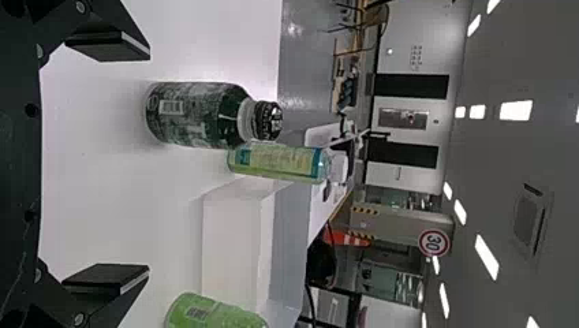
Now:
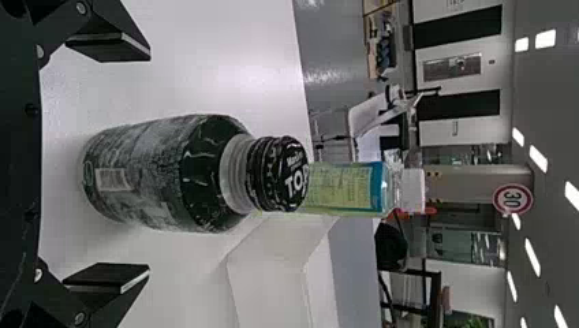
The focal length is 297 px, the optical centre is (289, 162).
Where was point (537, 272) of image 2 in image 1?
[446, 314]
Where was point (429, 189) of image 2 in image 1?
[367, 225]
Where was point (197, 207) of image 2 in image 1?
[222, 127]
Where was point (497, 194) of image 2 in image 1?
[422, 237]
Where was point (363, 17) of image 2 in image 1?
[334, 56]
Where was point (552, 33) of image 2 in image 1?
[482, 108]
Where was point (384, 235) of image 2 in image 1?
[317, 249]
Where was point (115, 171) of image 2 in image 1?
[175, 102]
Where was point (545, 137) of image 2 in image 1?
[467, 194]
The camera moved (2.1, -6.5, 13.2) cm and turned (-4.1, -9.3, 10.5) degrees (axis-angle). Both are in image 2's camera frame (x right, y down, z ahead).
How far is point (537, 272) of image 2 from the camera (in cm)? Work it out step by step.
In image 1: (446, 314)
Lens distortion: small
With the camera's turn undone = (446, 314) rotated by (4.1, 9.3, -10.5) degrees = (534, 266)
Shift in y = 266 - 272 = -6 px, too small to triangulate
Estimated depth ≈ 626.5 cm
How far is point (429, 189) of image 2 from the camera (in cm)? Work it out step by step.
In image 1: (367, 225)
Lens distortion: small
With the camera's turn undone = (367, 225) rotated by (4.1, 9.3, -10.5) degrees = (429, 186)
Shift in y = 186 - 189 = -3 px, too small to triangulate
Estimated depth ≈ 749.5 cm
